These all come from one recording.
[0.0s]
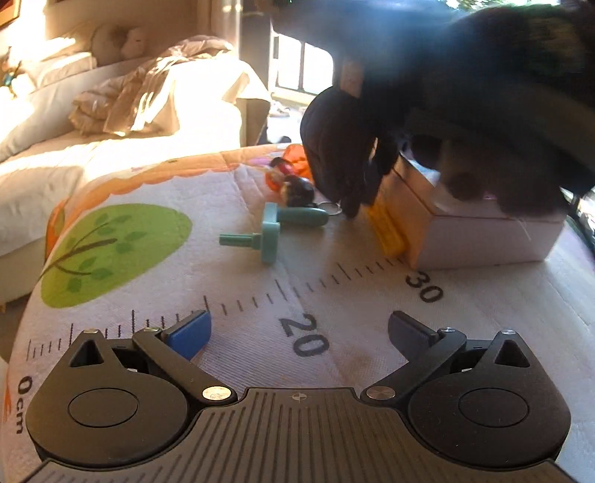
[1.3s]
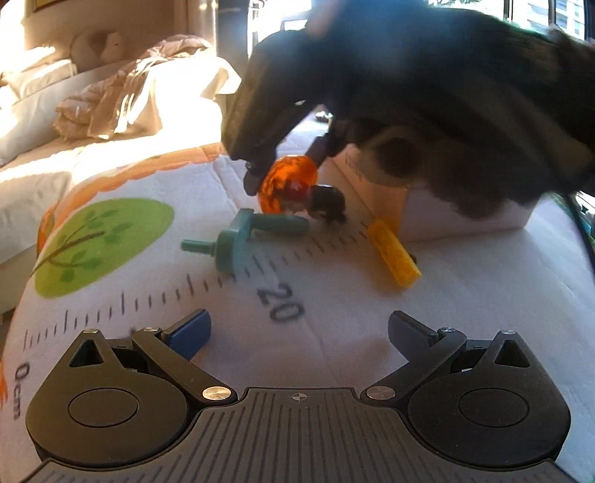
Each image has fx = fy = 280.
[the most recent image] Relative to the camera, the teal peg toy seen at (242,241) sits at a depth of 0.195 m.
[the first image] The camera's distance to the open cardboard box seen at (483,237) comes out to 0.190 m.
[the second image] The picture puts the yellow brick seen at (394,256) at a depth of 0.193 m.
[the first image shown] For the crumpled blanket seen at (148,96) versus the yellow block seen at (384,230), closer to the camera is the yellow block.
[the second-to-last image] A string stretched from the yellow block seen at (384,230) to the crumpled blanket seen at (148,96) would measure 0.766 m.
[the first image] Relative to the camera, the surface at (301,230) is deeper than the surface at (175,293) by 0.066 m.
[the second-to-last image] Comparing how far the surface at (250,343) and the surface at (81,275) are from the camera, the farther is the surface at (81,275).
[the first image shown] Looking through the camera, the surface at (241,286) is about 0.184 m away.
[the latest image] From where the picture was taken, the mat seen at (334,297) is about 0.177 m away.
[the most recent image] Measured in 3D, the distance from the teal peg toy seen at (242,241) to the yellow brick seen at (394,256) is 0.109 m.
